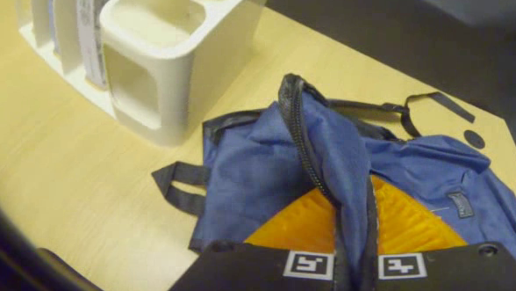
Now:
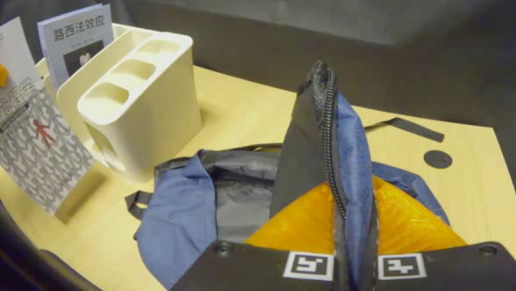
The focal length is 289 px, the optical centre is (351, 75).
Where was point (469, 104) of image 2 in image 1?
[494, 95]
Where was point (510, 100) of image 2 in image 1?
out of view
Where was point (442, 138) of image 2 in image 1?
[473, 120]
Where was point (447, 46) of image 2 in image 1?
[509, 39]
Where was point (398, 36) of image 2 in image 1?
[472, 17]
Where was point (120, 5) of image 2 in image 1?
out of view
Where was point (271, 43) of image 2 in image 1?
out of view
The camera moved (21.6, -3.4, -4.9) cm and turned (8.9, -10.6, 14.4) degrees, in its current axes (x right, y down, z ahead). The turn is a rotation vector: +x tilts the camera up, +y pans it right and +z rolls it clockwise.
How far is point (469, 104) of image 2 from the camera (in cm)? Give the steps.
In image 1: (494, 95)
Lens distortion: too large to triangulate
Estimated depth ≈ 59.1 cm
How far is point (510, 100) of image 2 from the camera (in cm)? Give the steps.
In image 1: out of view, so can't triangulate
Estimated depth ≈ 54.5 cm
